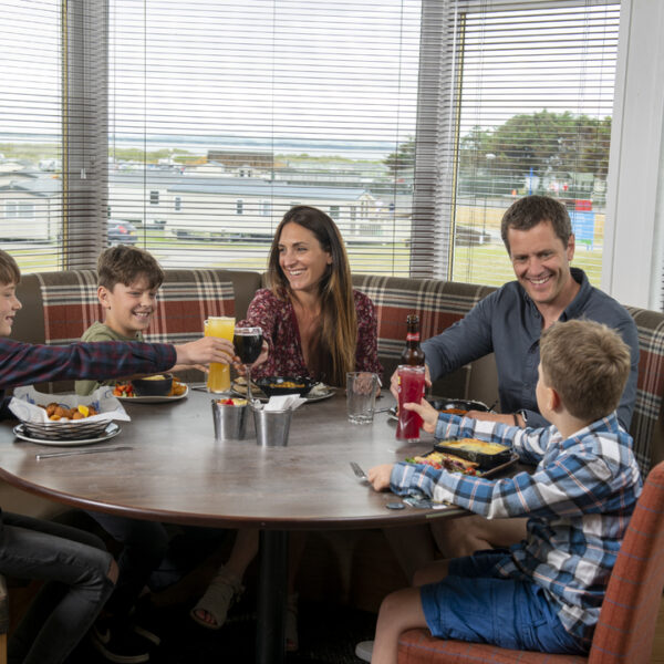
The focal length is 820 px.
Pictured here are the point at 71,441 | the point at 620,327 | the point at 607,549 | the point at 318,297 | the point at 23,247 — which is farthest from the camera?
the point at 23,247

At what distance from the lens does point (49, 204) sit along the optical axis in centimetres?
367

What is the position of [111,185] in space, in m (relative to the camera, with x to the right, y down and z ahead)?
(-1.02, -0.68, 3.81)

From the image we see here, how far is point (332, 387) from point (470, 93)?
1.81 meters

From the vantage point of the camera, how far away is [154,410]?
224 centimetres

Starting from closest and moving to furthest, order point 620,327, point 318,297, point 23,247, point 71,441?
point 71,441 < point 620,327 < point 318,297 < point 23,247

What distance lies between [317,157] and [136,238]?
3.05 feet

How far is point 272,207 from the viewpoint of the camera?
3.90 meters

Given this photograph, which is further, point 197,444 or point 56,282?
point 56,282

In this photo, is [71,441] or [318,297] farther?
[318,297]

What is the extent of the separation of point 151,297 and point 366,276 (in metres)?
1.18

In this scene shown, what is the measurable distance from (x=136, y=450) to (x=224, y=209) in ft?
7.22

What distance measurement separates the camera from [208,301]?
3520 millimetres

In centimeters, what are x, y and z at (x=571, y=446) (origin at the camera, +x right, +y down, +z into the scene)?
(47, 23, 162)

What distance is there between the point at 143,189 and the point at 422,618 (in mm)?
2675

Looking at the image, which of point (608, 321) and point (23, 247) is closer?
point (608, 321)

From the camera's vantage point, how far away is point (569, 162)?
356 cm

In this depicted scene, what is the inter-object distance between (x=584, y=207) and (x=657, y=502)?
2.35m

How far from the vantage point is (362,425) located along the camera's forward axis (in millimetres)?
2145

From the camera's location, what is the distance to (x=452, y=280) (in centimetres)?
392

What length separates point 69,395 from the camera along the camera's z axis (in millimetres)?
2141

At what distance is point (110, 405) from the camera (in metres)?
2.09

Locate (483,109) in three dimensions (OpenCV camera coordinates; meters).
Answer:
(0.68, -1.00, 3.71)
